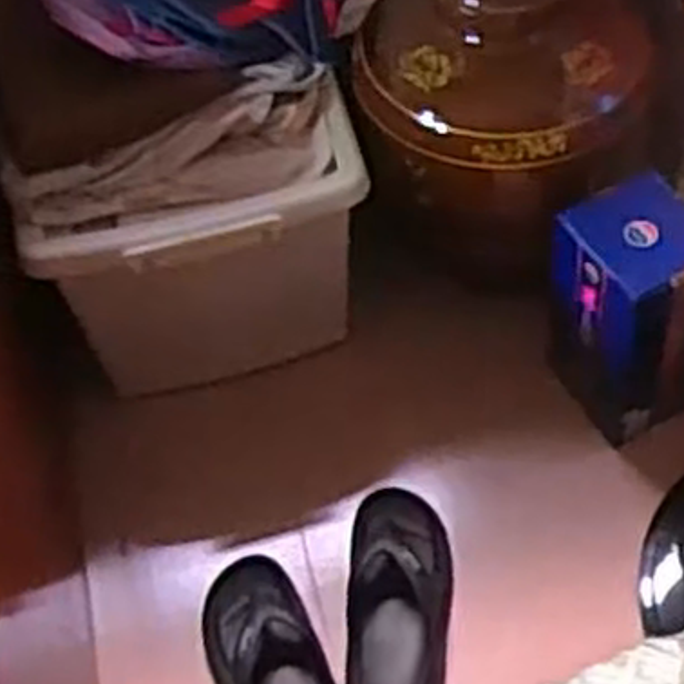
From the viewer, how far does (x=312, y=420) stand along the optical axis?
1.636m

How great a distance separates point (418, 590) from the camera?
1438 millimetres

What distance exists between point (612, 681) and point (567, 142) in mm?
1169

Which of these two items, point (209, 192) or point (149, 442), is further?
point (149, 442)

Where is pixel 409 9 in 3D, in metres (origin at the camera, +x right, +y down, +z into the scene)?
(0.079, -0.393, 1.491)

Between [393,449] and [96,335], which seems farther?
[393,449]

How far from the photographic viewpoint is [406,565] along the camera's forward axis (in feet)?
4.718

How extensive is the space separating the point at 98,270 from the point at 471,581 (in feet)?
1.836

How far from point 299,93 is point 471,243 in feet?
0.929

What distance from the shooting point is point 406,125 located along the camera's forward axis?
1459mm

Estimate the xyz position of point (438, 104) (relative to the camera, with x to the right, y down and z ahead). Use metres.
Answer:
(0.112, -0.277, 1.478)

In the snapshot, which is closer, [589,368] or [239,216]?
[239,216]

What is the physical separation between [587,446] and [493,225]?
0.288 meters

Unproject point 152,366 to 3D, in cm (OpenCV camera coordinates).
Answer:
(-21.8, 2.6, 152.9)

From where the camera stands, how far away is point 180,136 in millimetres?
1422

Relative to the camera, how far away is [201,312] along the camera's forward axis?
1.478 meters

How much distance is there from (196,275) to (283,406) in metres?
0.265

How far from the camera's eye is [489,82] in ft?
4.826

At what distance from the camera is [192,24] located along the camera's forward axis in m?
1.430

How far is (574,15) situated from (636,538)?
604mm

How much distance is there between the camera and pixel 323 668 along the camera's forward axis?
4.596ft
